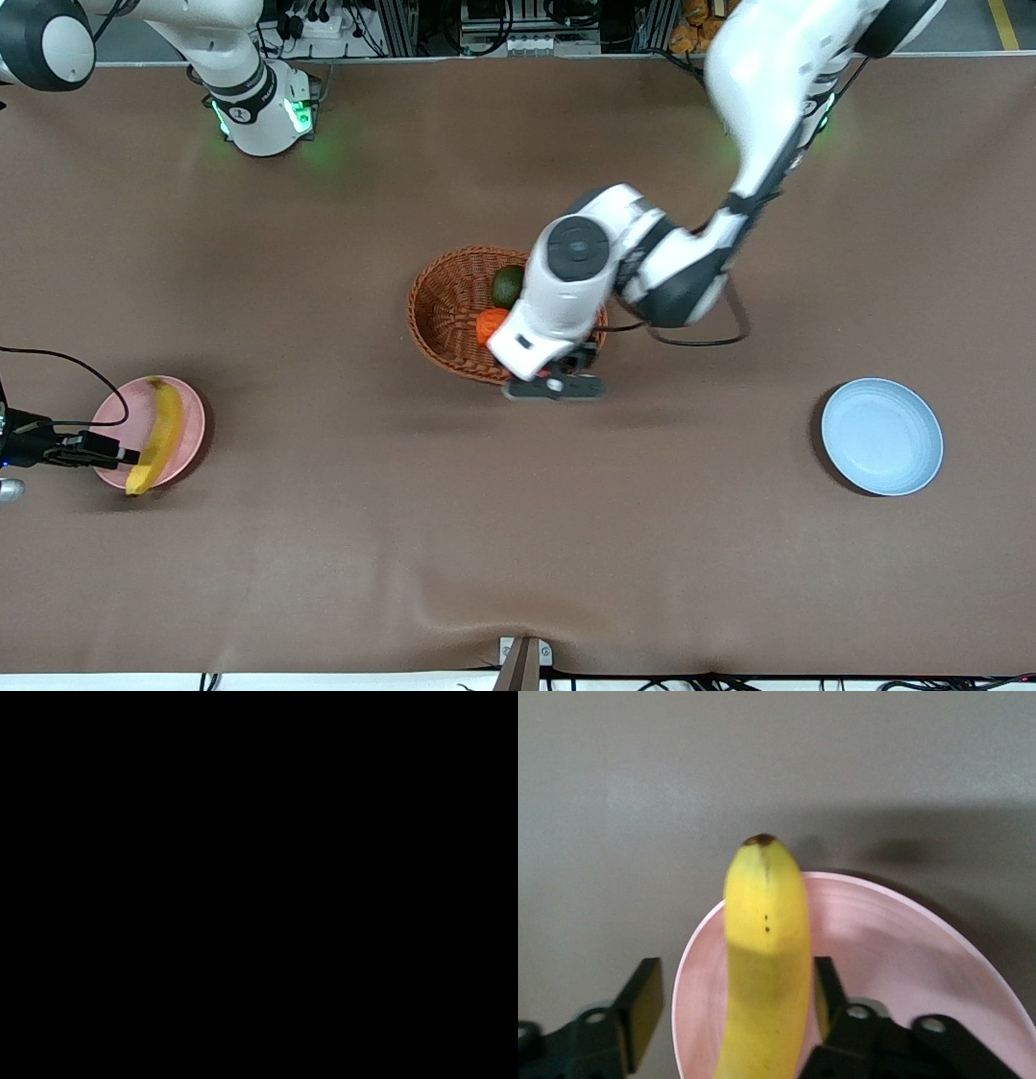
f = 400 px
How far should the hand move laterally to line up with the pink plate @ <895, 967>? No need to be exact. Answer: right: 8 cm
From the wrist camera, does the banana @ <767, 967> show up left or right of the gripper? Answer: right
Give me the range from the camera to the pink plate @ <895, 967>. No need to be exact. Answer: about 19 cm
